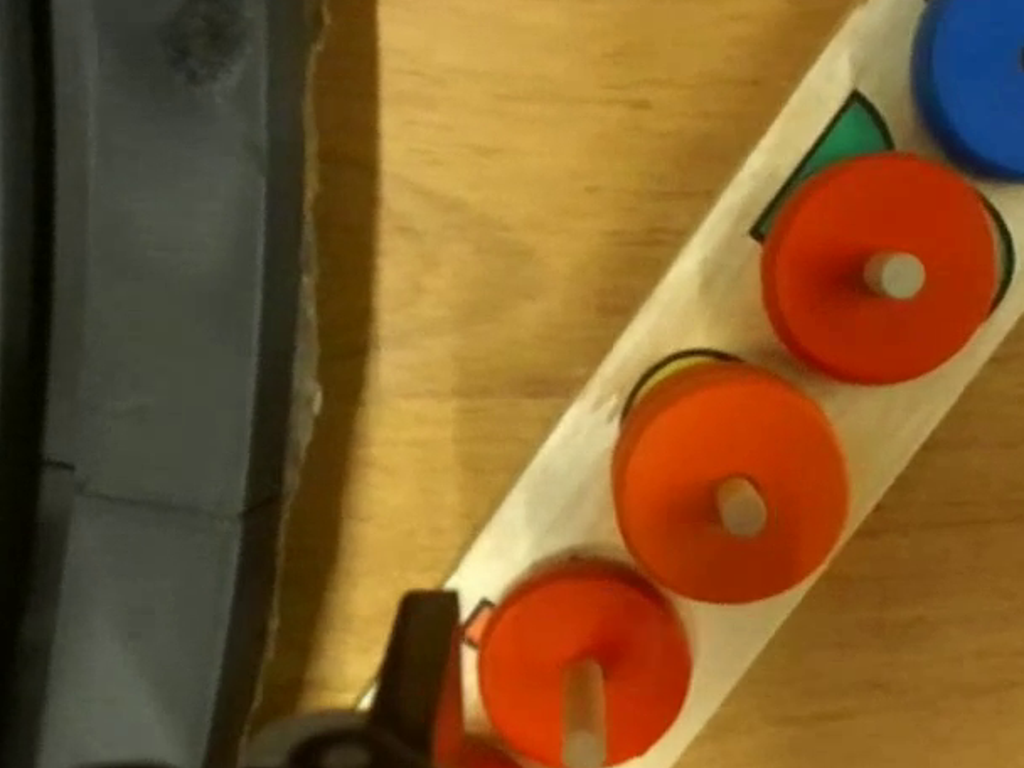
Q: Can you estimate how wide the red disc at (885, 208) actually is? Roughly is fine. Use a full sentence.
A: To fit around the red disc at (885, 208), the fingers should spread 4cm.
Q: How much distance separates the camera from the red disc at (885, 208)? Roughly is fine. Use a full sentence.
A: The red disc at (885, 208) has a depth from the camera of 19cm.
